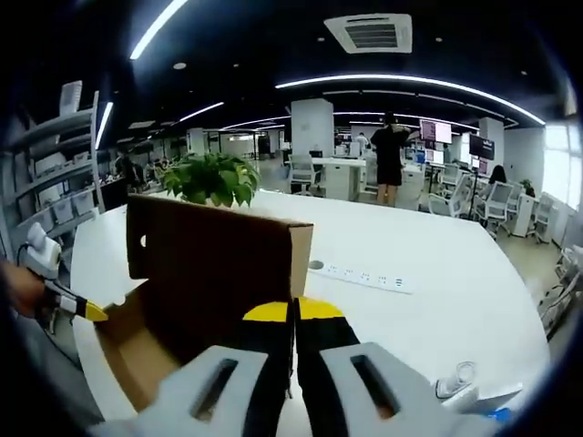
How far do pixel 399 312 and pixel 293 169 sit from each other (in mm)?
3367

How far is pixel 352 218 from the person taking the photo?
762mm

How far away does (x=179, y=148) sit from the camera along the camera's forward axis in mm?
5254

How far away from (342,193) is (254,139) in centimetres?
341.5

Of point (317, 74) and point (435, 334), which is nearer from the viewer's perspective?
point (435, 334)

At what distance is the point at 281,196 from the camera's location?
1109 mm

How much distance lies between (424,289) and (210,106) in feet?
18.887

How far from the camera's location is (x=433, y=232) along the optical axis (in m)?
0.590

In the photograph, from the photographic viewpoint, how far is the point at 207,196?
60.7 cm

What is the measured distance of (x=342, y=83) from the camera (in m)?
3.814

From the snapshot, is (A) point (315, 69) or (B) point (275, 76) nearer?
(A) point (315, 69)

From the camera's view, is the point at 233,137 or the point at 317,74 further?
the point at 233,137

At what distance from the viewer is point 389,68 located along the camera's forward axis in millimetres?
2611

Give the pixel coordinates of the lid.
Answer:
(214,273)

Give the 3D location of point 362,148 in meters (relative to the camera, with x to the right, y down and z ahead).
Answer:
(1.972, -1.880, 4.952)

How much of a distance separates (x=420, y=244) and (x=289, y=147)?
5.379 m

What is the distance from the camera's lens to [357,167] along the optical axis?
9.897ft

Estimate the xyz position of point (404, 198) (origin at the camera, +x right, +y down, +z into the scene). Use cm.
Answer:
(172.8, -26.7, 260.8)
